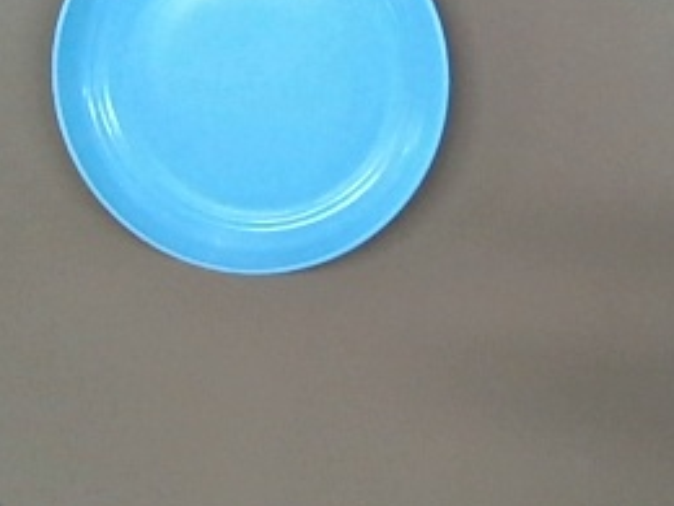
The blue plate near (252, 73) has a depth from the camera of 52cm.
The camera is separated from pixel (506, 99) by 52cm.
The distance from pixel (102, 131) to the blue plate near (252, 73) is 8cm.
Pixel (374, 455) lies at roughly 58cm from the camera.
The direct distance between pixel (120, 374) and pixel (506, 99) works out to 26cm.
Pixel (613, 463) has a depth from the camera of 57cm.
